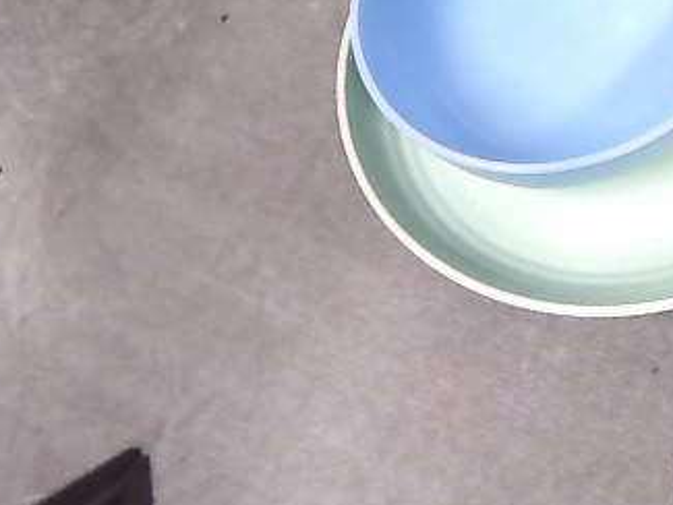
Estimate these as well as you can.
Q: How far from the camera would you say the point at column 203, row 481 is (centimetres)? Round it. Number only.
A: 34
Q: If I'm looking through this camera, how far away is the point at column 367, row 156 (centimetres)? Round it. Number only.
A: 35
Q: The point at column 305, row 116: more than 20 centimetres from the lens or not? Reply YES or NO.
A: YES.
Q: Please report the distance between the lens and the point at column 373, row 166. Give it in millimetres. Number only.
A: 348
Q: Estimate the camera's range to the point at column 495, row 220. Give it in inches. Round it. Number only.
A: 13
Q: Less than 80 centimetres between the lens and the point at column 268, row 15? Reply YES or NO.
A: YES.
